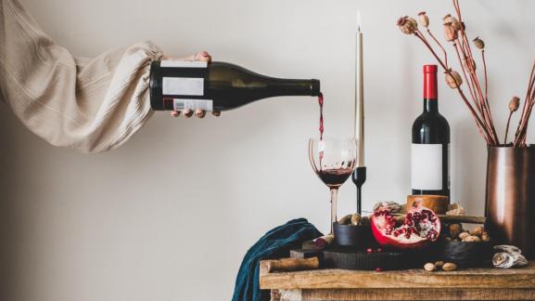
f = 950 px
Comparing the tall taper candle at (x=360, y=118) with the wine glass at (x=333, y=164) by longest dimension, the larger is the tall taper candle.
To fit around the tall taper candle at (x=360, y=118), the fingers should spread 2 centimetres.
The wine glass at (x=333, y=164) has a width of 8 centimetres.
The estimated length of the halved pomegranate at (x=405, y=228) is 12 centimetres.
The halved pomegranate at (x=405, y=228) sits 161 centimetres from the camera.
